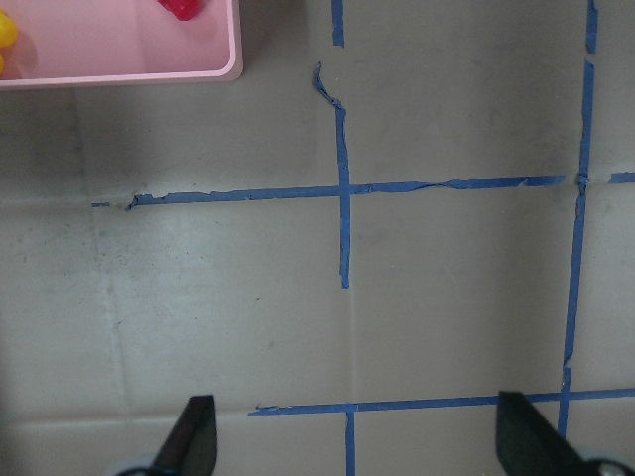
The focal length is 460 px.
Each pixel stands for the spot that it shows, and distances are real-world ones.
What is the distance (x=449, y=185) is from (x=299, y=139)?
0.512 ft

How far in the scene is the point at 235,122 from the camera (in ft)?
1.443

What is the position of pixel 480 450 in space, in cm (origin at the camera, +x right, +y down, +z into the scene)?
(17.9, 24.6, 52.0)

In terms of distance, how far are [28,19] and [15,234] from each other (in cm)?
20.6

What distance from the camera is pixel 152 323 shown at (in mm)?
482

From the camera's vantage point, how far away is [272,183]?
45.3cm

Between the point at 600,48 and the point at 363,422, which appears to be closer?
the point at 600,48

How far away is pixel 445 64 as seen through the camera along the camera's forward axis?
43.2cm

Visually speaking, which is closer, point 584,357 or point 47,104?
point 47,104

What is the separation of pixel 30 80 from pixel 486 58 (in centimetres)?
38.4

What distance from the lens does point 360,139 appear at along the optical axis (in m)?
0.445

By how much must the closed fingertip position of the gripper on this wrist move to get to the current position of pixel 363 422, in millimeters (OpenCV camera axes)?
(34, 149, 350)

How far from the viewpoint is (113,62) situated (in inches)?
16.67

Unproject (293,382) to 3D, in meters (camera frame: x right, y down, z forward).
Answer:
(-0.033, 0.160, 0.498)

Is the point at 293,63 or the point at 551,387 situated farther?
the point at 551,387

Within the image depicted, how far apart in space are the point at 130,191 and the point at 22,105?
0.127m

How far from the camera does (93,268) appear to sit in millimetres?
468

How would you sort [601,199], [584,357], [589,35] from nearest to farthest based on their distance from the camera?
[589,35], [601,199], [584,357]

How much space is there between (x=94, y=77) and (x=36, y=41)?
0.484 feet

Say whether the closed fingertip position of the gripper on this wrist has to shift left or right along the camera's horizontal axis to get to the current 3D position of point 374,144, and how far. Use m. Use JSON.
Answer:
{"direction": "right", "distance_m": 0.039}

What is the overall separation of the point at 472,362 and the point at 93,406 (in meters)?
0.416

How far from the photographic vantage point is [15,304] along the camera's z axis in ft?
1.558

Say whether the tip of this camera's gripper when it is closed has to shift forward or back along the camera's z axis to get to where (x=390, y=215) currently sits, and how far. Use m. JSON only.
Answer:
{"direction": "forward", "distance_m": 0.302}

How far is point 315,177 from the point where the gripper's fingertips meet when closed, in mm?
316

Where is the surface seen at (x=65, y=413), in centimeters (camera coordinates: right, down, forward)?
(-28.3, 19.6, 50.2)

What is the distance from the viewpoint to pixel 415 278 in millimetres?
476

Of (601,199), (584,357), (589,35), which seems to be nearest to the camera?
(589,35)
